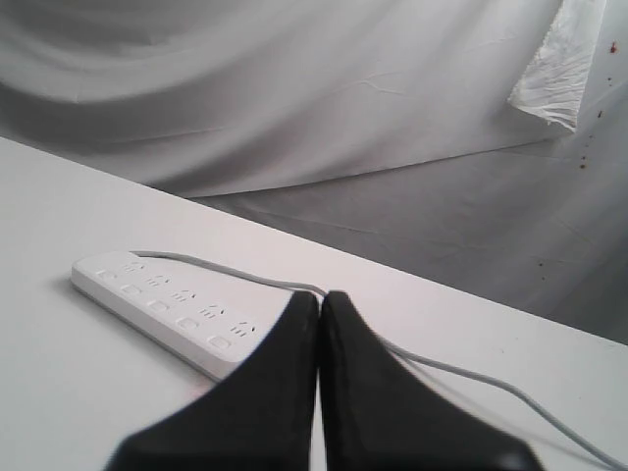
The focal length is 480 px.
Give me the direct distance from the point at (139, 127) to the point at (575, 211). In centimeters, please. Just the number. 122.7
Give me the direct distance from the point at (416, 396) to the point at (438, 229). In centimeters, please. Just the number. 125.7
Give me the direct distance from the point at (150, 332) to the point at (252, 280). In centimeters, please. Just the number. 18.2
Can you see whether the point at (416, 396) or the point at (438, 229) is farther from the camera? point at (438, 229)
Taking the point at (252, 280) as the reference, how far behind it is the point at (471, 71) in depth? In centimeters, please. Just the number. 54.5
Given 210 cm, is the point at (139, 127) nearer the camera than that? Yes.
